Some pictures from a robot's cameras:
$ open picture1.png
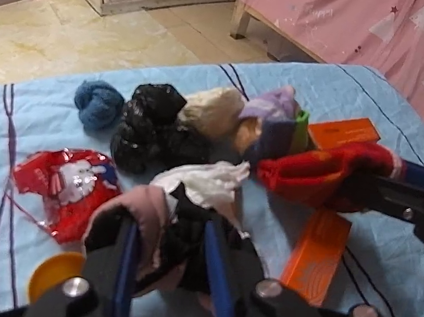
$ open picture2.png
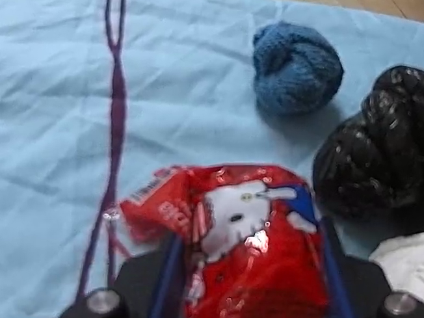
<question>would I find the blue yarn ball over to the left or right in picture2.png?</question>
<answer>Right</answer>
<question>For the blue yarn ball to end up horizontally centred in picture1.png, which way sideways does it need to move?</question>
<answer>Right</answer>
